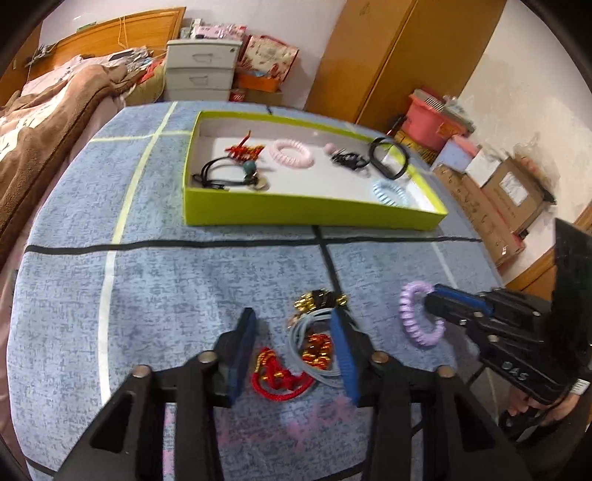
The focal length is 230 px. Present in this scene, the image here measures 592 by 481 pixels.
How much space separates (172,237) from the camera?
14.2 centimetres

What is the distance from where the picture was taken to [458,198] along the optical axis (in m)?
0.607

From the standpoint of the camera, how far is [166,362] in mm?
99

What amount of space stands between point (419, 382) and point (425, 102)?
1.176 m

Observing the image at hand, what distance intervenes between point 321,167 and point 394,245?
0.391ft

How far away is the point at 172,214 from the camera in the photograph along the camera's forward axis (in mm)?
153

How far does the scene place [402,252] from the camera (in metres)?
0.205

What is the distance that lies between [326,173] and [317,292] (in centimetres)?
15.3

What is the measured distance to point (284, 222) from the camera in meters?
0.174

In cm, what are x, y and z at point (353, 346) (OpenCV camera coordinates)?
(2.5, 3.7, 8.5)

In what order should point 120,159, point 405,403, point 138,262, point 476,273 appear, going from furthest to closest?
point 476,273 > point 120,159 > point 138,262 > point 405,403

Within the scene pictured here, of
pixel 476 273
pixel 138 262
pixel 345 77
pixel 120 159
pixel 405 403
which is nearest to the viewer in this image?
pixel 405 403

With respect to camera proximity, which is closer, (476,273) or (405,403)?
(405,403)

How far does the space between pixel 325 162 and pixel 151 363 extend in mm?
263

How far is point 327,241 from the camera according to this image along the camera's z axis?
18.3 centimetres

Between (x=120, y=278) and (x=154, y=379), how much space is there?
0.266ft

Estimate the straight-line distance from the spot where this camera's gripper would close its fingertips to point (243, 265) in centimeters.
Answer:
4.6

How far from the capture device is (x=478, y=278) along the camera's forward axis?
0.234m

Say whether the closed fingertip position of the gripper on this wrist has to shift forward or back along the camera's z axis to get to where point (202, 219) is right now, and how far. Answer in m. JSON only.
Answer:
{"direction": "forward", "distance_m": 0.020}

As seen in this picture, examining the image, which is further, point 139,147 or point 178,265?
point 139,147

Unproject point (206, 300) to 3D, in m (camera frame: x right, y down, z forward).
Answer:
(-0.051, 0.027, 0.127)

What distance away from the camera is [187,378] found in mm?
64

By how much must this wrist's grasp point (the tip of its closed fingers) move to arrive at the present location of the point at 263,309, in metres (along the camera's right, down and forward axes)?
(-0.018, -0.001, 0.004)

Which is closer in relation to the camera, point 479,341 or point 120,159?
point 479,341

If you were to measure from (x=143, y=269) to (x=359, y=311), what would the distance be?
148 millimetres

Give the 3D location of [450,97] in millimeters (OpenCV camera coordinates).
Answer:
(840, -841, 768)

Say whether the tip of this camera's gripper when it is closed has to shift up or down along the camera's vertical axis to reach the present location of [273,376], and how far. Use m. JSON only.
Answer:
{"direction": "down", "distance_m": 0.027}
